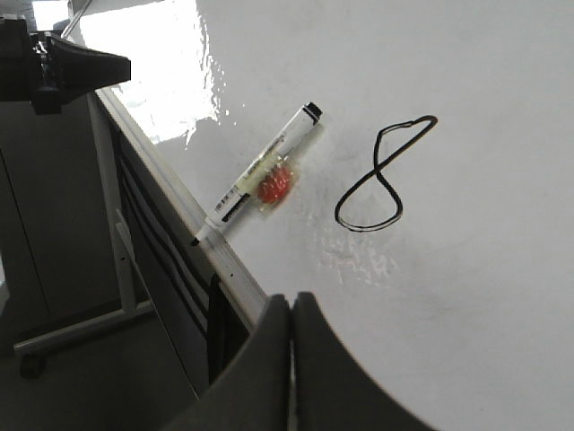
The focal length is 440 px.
What's the distance from my viewpoint to the castor at pixel (32, 365)? About 124.1 cm
Find the distance between the marker at pixel (283, 143) and the camera. About 31.8 cm
Distance of point (65, 226) from the lens? About 107.1 cm
